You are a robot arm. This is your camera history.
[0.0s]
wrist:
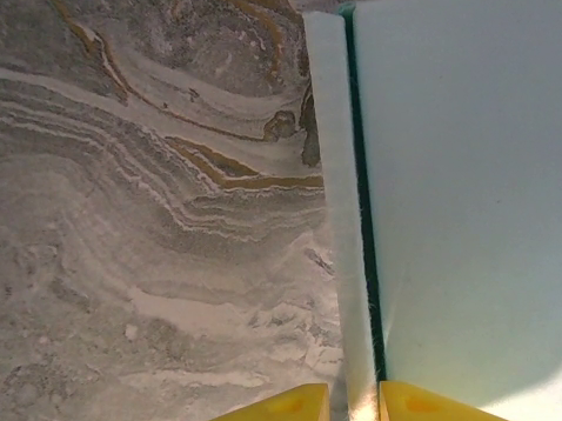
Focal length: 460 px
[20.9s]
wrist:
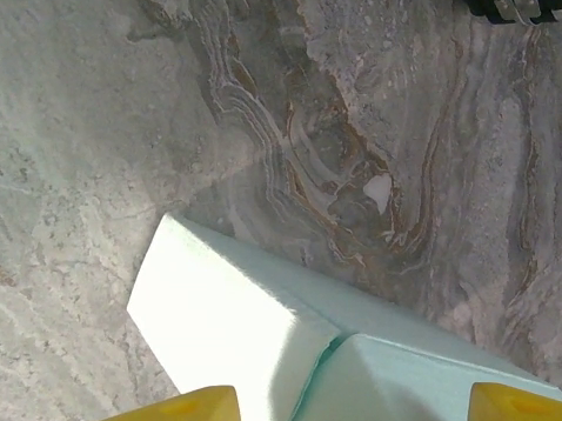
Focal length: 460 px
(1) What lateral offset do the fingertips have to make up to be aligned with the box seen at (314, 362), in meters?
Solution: 0.008 m to the left.
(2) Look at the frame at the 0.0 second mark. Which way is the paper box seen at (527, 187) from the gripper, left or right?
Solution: Right.
